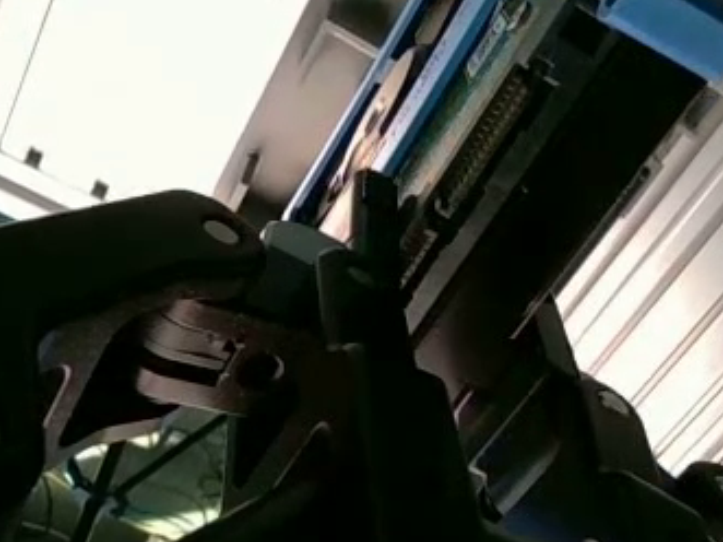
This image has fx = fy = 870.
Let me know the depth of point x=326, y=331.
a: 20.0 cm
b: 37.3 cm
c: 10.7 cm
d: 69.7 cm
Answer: c
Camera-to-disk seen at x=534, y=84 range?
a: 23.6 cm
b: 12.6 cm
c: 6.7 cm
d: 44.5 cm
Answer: b
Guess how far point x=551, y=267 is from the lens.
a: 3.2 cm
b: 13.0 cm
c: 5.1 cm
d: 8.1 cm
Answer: b
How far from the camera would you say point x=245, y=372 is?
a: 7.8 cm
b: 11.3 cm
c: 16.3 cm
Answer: b
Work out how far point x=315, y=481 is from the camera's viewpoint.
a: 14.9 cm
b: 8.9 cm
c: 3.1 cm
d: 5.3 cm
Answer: b
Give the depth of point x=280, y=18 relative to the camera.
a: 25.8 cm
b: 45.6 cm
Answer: b
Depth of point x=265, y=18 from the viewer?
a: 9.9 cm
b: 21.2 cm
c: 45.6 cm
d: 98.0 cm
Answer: c
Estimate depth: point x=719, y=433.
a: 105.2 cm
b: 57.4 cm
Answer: b
